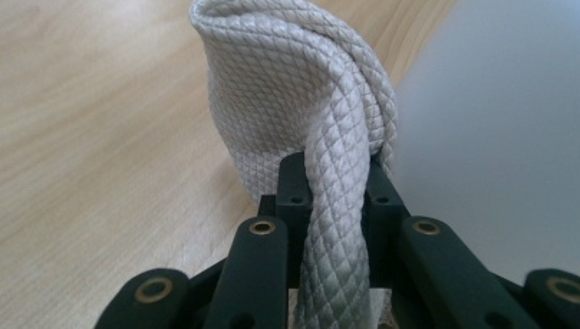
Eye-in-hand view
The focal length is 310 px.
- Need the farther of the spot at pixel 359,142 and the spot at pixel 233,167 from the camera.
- The spot at pixel 233,167
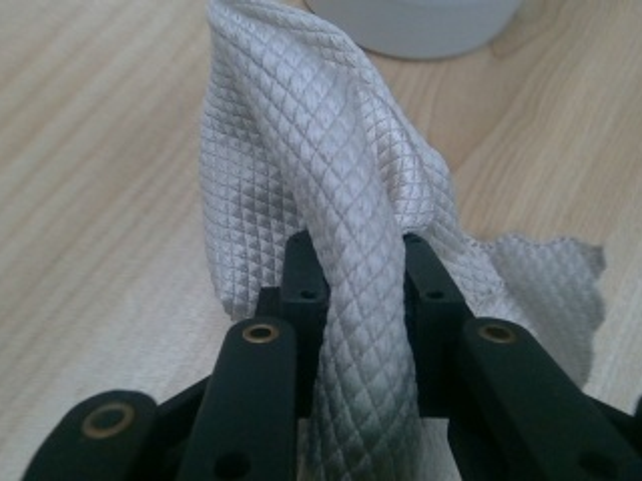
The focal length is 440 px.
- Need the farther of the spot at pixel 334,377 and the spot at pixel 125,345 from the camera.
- The spot at pixel 125,345
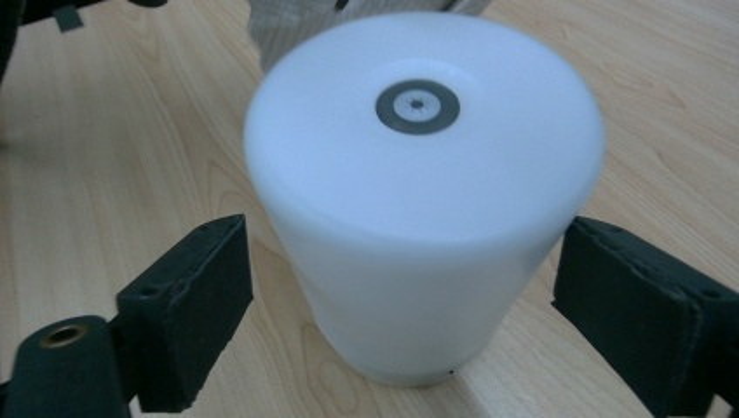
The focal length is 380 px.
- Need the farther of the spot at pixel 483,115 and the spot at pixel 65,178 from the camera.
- The spot at pixel 65,178
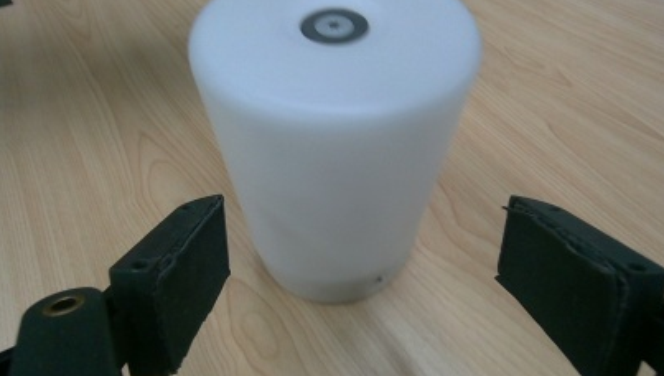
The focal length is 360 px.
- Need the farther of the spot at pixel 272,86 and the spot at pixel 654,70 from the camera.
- The spot at pixel 654,70
